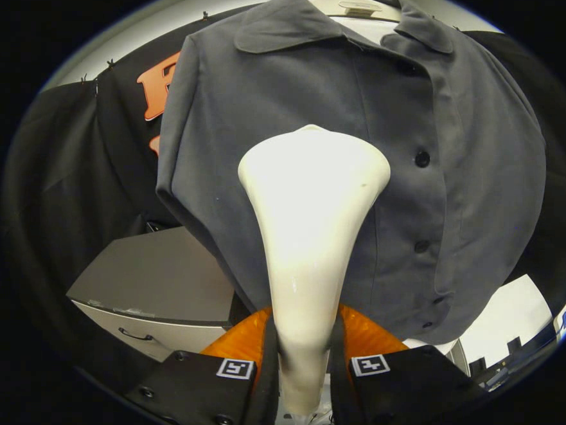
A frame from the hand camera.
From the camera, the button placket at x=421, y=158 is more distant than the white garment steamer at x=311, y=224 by 4.2 cm.
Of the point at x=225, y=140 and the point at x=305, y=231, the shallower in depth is the point at x=305, y=231.
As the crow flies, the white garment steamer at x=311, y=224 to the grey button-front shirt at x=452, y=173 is 16.2 cm.
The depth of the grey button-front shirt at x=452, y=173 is 14.7 cm.
